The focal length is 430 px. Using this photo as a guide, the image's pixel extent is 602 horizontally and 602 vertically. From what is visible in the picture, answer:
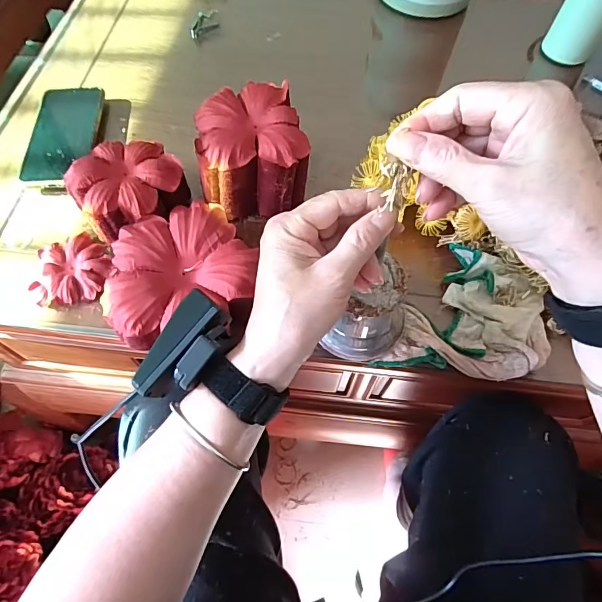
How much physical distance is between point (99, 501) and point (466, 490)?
322 millimetres

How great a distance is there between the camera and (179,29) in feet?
2.074

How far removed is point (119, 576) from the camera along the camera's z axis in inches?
9.24

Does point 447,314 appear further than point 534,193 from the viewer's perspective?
Yes

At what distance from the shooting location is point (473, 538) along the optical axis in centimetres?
38.8

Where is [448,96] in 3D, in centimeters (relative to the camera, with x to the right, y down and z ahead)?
(7.8, -10.7, 22.3)

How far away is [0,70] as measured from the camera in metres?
0.937

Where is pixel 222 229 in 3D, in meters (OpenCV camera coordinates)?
(-0.071, -0.064, 0.383)

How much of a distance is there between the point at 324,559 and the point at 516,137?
774mm

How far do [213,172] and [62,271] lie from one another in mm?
178

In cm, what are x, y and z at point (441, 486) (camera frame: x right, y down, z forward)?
(14.1, 18.5, 42.7)

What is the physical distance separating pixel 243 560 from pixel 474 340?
0.937ft

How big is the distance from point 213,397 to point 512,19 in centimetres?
80.7

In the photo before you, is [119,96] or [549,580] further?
[119,96]

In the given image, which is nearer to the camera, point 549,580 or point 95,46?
point 549,580

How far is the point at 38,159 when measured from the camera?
0.470 m

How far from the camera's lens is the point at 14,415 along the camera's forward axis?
73.0 cm

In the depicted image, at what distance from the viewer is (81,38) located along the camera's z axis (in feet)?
1.988

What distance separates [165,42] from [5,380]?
20.91 inches

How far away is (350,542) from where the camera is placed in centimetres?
76.8

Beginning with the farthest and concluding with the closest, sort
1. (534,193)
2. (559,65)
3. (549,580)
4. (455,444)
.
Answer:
(559,65)
(455,444)
(549,580)
(534,193)

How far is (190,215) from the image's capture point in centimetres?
38.0

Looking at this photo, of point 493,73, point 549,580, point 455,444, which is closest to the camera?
point 549,580
